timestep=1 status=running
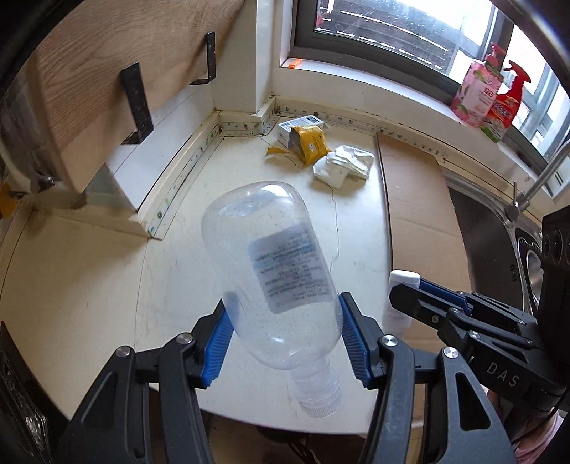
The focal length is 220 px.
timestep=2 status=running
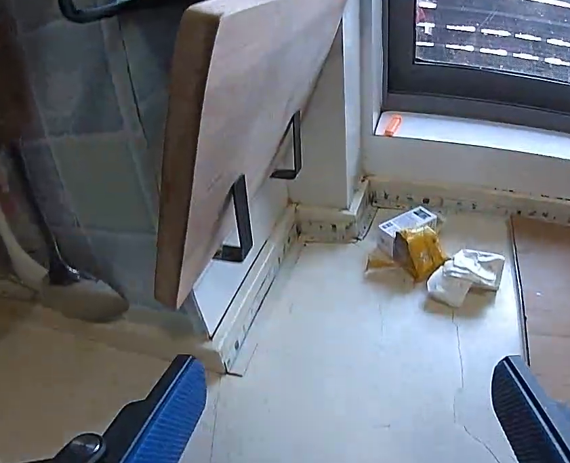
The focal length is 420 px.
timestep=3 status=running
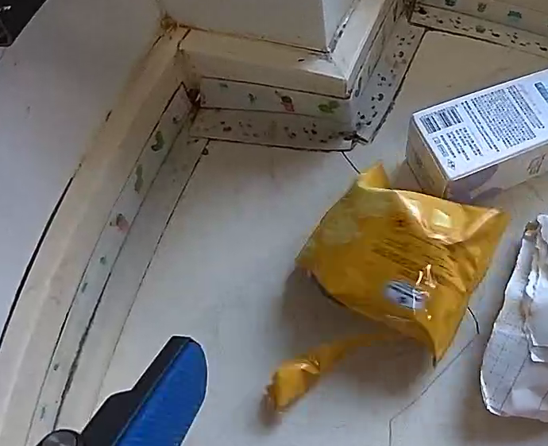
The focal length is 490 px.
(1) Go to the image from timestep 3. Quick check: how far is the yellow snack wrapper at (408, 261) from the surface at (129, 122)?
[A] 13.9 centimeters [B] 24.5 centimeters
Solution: A
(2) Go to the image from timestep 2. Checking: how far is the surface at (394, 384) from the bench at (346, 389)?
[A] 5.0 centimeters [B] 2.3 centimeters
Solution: A
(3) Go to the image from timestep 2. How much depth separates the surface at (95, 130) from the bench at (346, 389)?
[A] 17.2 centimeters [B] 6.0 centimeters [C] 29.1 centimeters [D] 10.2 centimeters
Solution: D
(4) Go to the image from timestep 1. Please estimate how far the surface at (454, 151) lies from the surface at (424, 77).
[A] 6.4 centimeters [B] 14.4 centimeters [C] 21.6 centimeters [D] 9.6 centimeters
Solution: C
